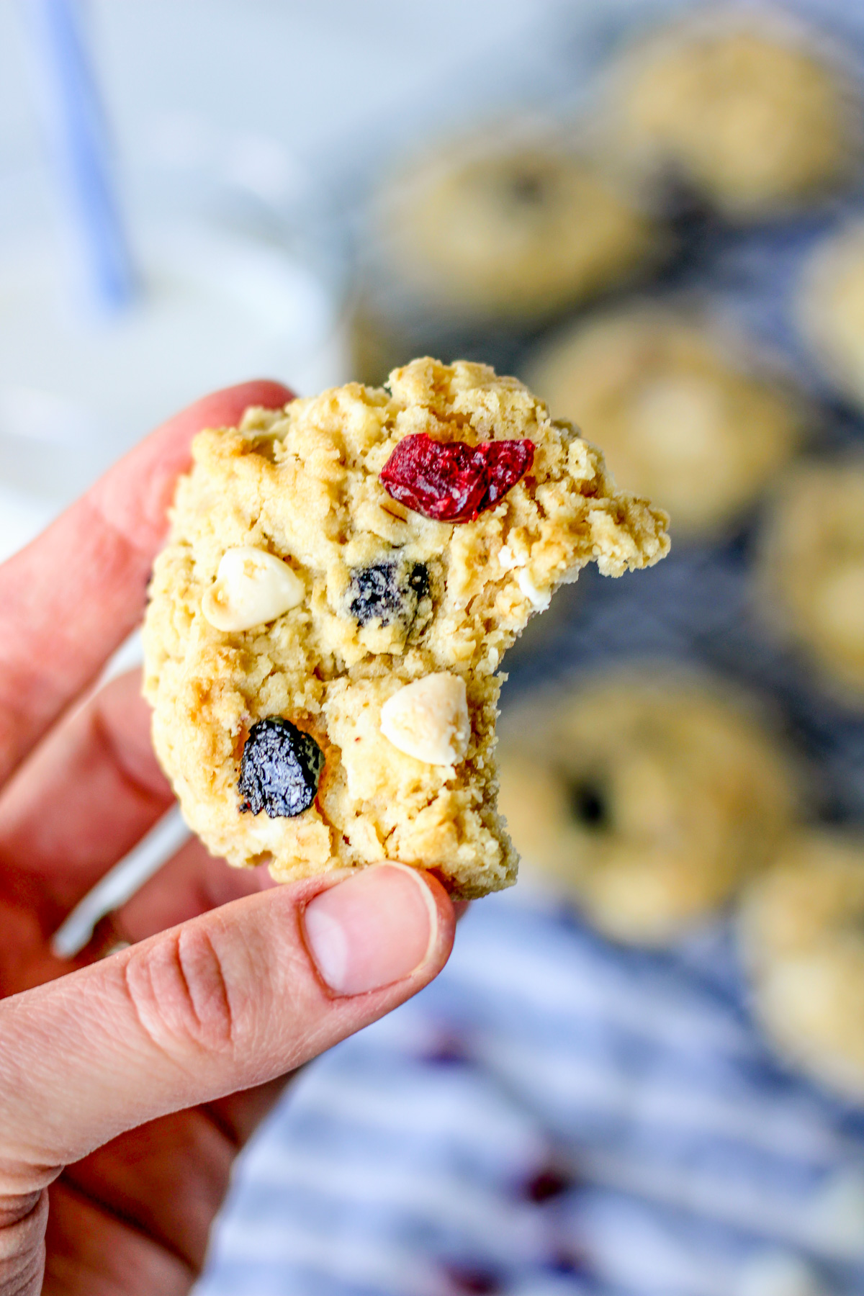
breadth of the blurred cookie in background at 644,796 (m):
0.06
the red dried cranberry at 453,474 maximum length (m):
0.02
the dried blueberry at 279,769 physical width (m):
0.01
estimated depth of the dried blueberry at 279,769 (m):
0.21
